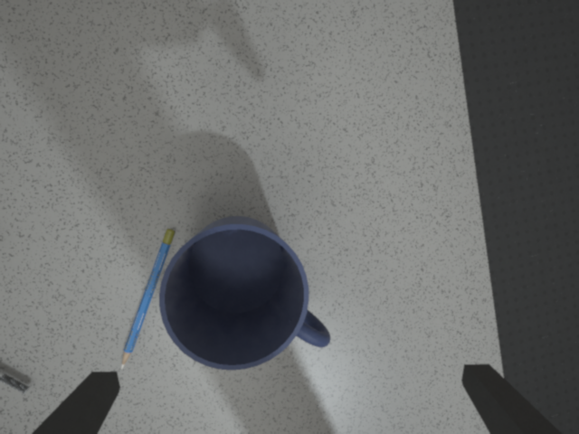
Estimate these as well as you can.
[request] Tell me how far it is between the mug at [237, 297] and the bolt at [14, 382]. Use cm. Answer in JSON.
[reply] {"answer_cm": 18.2}
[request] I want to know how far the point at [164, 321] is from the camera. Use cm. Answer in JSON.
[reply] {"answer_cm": 19.3}
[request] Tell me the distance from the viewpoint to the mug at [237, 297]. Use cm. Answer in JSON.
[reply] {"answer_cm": 29.1}
